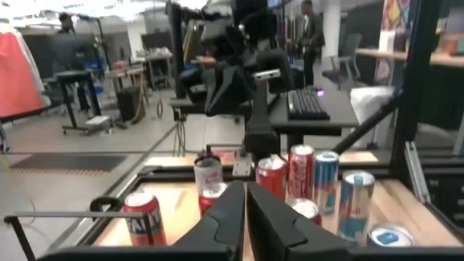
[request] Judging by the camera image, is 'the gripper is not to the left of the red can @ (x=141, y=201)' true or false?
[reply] true
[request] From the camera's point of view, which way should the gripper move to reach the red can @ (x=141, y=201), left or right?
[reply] left
